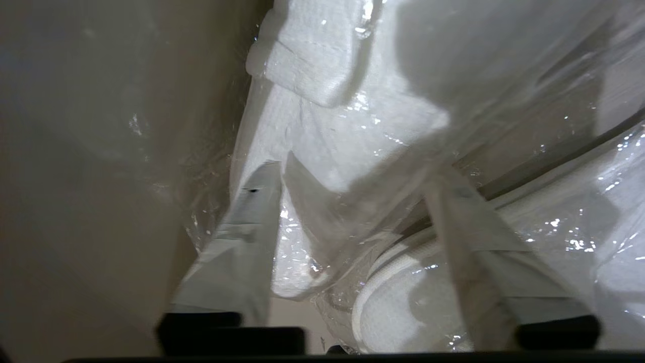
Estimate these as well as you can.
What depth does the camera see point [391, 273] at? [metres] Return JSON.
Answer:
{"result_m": 0.195}
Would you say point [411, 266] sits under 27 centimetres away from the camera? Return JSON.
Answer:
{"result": true}
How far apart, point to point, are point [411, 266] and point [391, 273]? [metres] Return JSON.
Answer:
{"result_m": 0.014}
